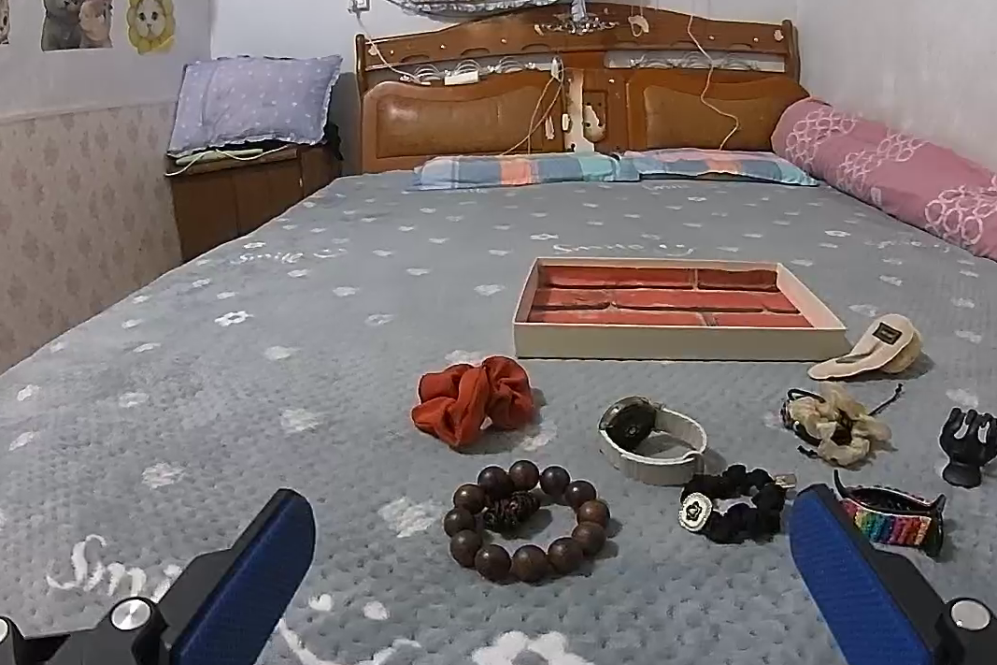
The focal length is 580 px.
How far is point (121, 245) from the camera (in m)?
1.546
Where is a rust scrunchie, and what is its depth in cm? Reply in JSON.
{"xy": [470, 398], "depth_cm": 40.1}
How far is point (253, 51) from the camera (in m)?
2.029
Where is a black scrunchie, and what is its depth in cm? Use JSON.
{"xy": [738, 515], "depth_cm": 30.1}
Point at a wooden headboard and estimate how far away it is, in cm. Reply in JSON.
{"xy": [577, 97], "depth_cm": 203.3}
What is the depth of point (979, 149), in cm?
110.9
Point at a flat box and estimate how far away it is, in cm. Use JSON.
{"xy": [676, 345], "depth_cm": 53.0}
